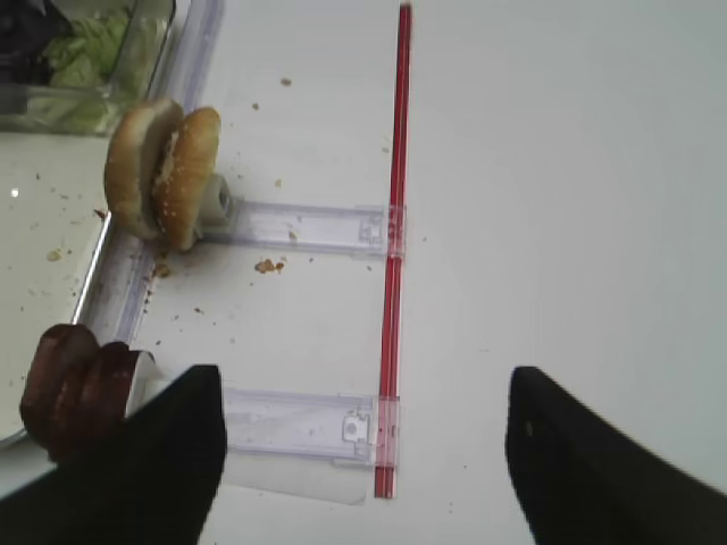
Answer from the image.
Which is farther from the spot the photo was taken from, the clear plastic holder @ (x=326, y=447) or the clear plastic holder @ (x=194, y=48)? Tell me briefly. The clear plastic holder @ (x=194, y=48), by depth.
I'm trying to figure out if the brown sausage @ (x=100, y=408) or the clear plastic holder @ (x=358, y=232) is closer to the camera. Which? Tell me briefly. It looks like the brown sausage is nearer.
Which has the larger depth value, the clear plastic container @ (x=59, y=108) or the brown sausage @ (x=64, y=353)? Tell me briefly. Looks like the clear plastic container.
